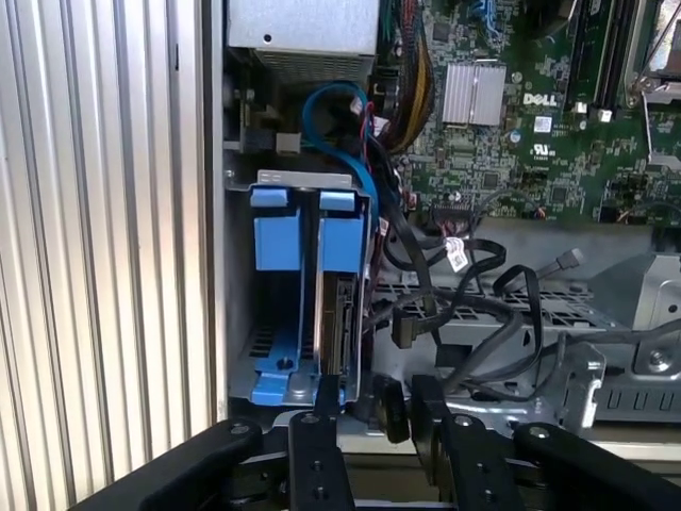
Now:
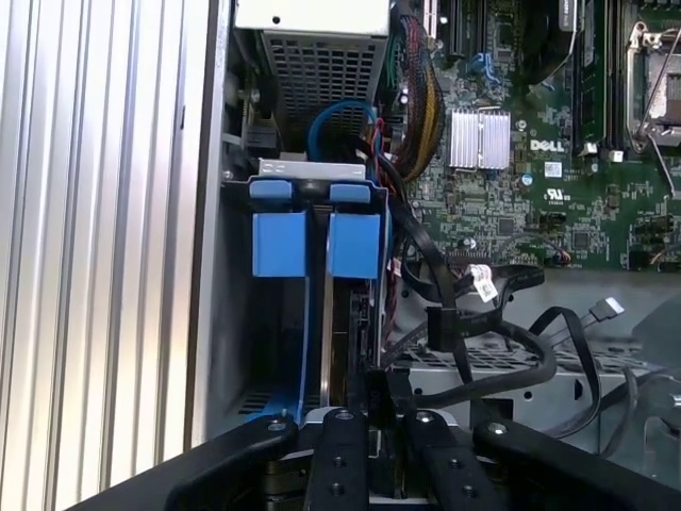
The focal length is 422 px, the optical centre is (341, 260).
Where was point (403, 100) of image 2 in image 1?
[399, 52]
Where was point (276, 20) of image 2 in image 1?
[267, 38]
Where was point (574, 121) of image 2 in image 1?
[571, 74]
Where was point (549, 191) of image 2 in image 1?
[536, 146]
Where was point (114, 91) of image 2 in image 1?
[103, 29]
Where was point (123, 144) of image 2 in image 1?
[121, 88]
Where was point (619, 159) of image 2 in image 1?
[607, 119]
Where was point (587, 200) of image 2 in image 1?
[571, 156]
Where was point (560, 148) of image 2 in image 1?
[552, 102]
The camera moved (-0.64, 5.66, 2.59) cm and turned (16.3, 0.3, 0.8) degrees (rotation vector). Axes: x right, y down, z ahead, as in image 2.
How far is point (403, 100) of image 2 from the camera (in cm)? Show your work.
Same point in image 1: (399, 52)
Lens distortion: small
Corrected for the turn = (399, 52) rotated by (-16.3, -0.3, -0.8) degrees = (390, 185)
Parallax in y = 185 - 100 = 85 px
Pixels from centre = 185 - 260 = -75 px
Depth = (focal length × move down - pixels from centre × move ahead) / parallax = (422 × 5.66 - (-75) × 2.59) / 85 = (2388.52 - (-194.25)) / 85 = 2582.77 / 85 = 30.4 cm
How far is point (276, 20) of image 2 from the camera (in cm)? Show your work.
Same point in image 1: (267, 38)
Lens distortion: small
Corrected for the turn = (267, 38) rotated by (-16.3, -0.3, -0.8) degrees = (270, 175)
Parallax in y = 175 - 20 = 155 px
Pixels from centre = 175 - 260 = -85 px
Depth = (focal length × move down - pixels from centre × move ahead) / parallax = (422 × 5.66 - (-85) × 2.59) / 155 = (2388.52 - (-220.15)) / 155 = 2608.67 / 155 = 16.8 cm
